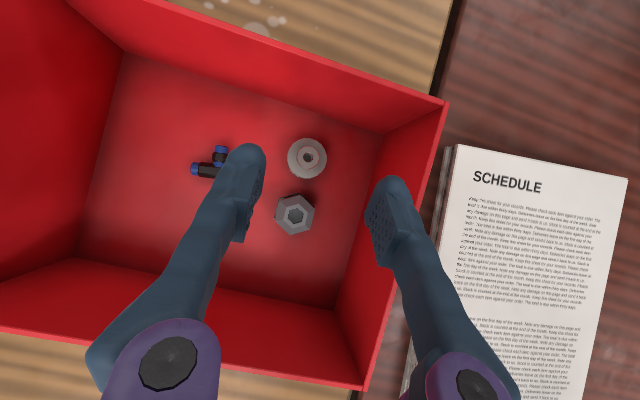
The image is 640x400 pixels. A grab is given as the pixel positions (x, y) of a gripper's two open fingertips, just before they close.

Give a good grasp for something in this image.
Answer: [[269, 238], [317, 186]]

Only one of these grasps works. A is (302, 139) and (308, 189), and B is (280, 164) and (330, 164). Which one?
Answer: B

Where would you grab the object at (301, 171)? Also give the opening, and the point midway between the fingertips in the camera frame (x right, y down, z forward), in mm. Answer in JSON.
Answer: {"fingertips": [[276, 158], [333, 162]], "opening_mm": 57, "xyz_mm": [-14, -39, 267]}

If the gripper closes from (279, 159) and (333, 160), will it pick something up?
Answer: Yes

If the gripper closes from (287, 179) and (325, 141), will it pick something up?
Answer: No

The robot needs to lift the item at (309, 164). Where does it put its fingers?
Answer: [[277, 143], [336, 171]]

